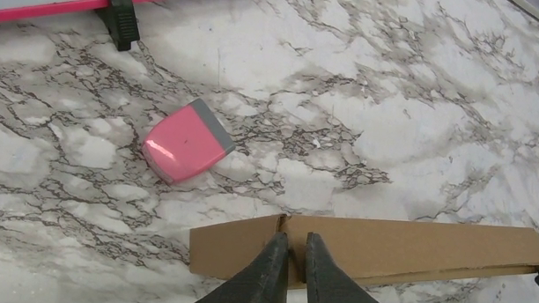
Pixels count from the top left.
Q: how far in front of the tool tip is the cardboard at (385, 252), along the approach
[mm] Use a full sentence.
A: Looking down the gripper's axis, the fingertips are behind the cardboard at (385, 252) by 15 millimeters.
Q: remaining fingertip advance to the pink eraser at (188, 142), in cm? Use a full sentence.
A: The remaining forward travel before the fingers are even with the pink eraser at (188, 142) is 10.7 centimeters.
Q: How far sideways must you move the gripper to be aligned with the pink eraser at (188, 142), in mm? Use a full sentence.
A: With respect to the gripper tips, the lateral displacement of the pink eraser at (188, 142) is 76 millimeters to the left.
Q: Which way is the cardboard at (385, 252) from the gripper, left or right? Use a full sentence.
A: In the photo, the cardboard at (385, 252) is found to the right of the gripper.
